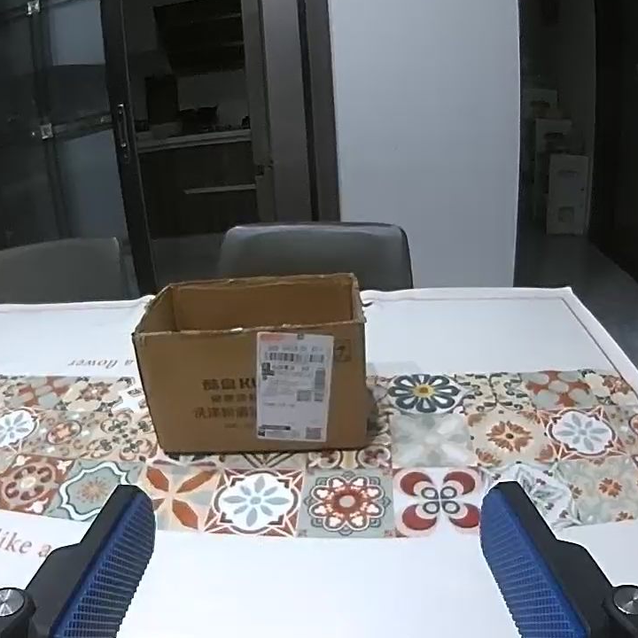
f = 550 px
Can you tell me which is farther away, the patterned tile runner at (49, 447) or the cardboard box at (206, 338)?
the patterned tile runner

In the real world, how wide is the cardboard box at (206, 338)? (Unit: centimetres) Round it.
23 centimetres

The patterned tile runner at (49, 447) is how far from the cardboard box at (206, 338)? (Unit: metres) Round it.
0.27 metres

